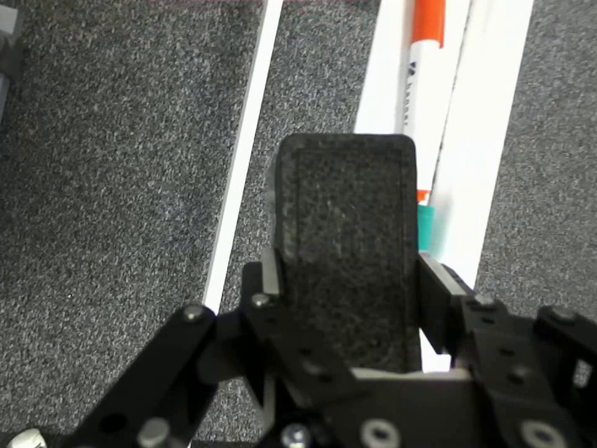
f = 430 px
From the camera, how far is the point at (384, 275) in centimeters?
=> 15.8 cm.
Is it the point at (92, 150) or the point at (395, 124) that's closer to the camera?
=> The point at (395, 124).
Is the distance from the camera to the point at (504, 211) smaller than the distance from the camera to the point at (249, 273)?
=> No.
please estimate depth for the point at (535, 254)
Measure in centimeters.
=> 140.7 cm.
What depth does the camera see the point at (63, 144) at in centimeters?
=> 87.6 cm.
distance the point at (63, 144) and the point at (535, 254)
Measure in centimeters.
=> 137.6 cm.
